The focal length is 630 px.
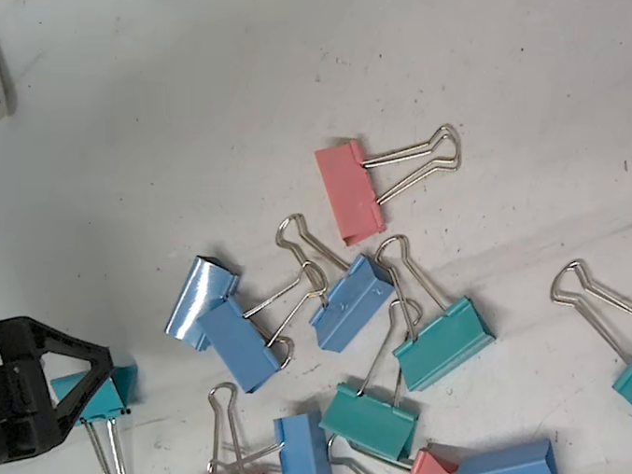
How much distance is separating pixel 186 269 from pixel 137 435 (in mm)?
108

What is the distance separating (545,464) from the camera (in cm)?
27.4

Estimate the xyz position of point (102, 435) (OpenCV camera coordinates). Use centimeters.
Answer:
(-14.0, 12.8, 45.1)

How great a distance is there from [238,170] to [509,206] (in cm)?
17.6

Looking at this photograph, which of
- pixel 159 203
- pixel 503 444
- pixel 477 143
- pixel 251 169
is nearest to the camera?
pixel 503 444

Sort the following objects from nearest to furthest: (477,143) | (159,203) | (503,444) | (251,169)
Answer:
(503,444) → (477,143) → (251,169) → (159,203)

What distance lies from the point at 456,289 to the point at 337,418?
9.4 centimetres

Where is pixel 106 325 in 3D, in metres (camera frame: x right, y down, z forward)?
(-0.136, 0.059, 0.458)

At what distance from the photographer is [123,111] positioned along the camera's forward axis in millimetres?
474

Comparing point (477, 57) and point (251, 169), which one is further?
point (251, 169)

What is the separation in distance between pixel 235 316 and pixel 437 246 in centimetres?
12.7

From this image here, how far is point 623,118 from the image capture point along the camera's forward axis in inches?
11.70

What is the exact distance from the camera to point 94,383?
1.217ft

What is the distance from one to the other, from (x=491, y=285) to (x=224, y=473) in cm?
20.0

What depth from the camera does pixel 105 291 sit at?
1.518ft

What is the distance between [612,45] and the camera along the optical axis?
30.5cm

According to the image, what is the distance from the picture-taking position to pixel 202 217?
0.43m

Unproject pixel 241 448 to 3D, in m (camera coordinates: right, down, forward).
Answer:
(-0.044, 0.123, 0.391)

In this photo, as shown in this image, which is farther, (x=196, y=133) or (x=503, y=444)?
(x=196, y=133)

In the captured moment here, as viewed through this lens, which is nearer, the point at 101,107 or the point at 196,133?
the point at 196,133

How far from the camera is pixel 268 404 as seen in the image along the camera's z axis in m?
0.39

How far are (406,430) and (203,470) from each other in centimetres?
14.6

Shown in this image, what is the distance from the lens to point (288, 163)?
39.9 centimetres
